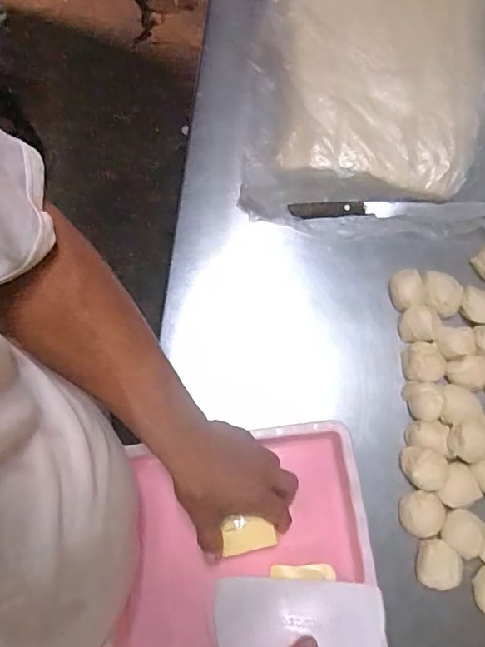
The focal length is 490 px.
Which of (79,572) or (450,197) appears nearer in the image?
(79,572)

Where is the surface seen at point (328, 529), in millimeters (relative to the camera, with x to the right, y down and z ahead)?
(92, 220, 522)

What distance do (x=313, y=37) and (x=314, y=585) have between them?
61.4 centimetres

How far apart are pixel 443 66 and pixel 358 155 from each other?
0.164 meters

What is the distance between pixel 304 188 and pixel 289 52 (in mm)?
163

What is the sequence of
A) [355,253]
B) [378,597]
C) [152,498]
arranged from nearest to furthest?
[378,597] < [152,498] < [355,253]

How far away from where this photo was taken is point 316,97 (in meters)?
0.577

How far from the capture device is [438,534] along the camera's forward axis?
52.5 centimetres

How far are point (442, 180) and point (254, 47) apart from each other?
28.0 cm

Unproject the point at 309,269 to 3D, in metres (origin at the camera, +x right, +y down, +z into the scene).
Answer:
(0.082, -0.066, 0.598)

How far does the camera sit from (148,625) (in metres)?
0.498

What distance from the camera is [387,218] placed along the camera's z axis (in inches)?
23.96

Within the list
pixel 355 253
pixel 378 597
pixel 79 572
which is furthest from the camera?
pixel 355 253

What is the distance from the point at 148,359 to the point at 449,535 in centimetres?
38.2

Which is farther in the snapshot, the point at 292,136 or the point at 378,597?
the point at 292,136

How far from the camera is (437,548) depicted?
512mm

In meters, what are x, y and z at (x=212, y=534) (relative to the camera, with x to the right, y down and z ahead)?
(-0.028, 0.199, 0.464)

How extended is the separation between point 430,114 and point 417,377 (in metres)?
0.316

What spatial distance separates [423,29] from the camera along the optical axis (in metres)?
0.611

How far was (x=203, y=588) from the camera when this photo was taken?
51.6cm

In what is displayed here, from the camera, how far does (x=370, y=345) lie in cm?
58.6

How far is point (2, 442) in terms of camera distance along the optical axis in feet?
0.852
